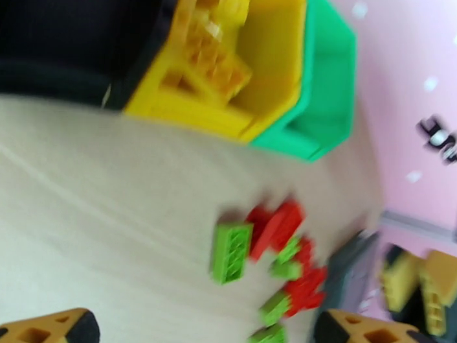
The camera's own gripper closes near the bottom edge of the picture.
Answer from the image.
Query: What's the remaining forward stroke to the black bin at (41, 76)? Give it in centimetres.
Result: 8.4 centimetres in the pointing direction.
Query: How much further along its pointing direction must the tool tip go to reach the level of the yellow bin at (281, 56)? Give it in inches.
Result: The yellow bin at (281, 56): 7.0 inches.
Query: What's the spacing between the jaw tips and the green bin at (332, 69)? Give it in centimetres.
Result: approx 32.2 centimetres
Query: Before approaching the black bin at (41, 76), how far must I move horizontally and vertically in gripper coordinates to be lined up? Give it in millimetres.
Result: Aligning the claw with the black bin at (41, 76) in the gripper's frame takes 96 millimetres left and 87 millimetres up.
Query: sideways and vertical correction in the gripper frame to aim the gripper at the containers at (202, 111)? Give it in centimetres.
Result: You'd move 0.3 centimetres left and 4.8 centimetres up.
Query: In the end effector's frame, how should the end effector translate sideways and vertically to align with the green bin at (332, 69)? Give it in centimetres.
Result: The gripper should go 15.8 centimetres right and 9.0 centimetres up.
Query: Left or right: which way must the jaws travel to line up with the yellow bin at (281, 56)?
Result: Should be right.
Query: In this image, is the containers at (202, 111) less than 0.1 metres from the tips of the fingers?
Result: no
